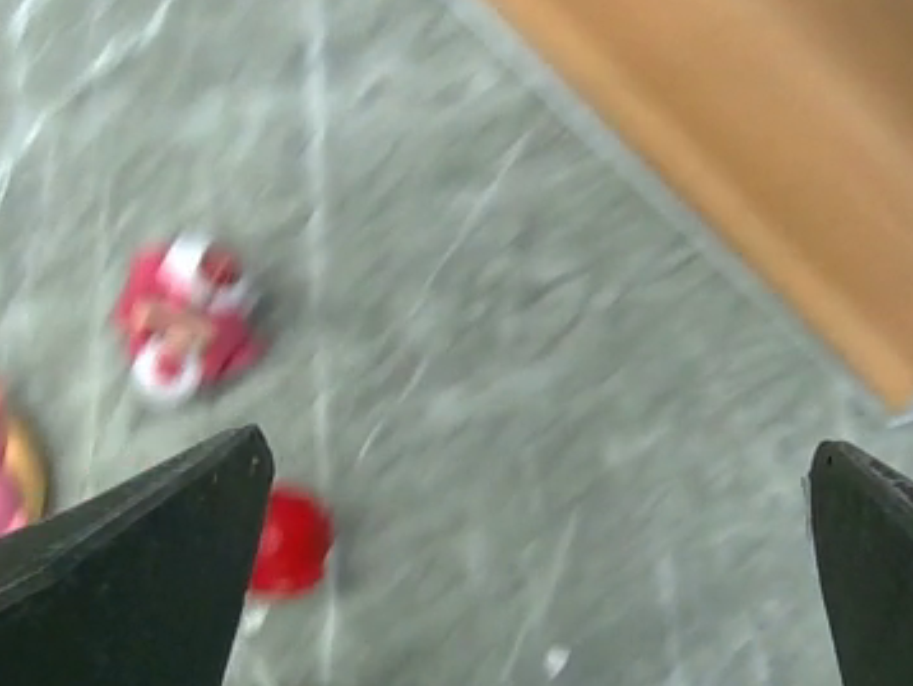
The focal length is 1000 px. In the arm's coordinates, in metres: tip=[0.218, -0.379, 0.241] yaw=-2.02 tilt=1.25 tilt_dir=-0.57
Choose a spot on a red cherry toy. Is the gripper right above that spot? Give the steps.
Red cherry toy: pixel (299, 531)
Going straight down, the gripper lands at: (343, 592)
Error right in the picture ≈ -0.020 m
Error up in the picture ≈ 0.014 m
Picture right, in the arm's axes = (cos(yaw), sin(yaw)) = (cos(-2.02), sin(-2.02)) = (-0.434, -0.901)
Picture up, in the arm's axes = (-sin(yaw), cos(yaw)) = (0.901, -0.434)
Move = error right * picture right + error up * picture up = -0.020 * (-0.434, -0.901) + 0.014 * (0.901, -0.434) = (0.021, 0.012) m
Target = tip + move = (0.218, -0.379) + (0.021, 0.012) = (0.239, -0.367) m
Distance to move = sqrt(0.021^2 + 0.012^2) = 0.024 m
Lined up (within 0.02 m)? 0.024 >= 0.02, so no
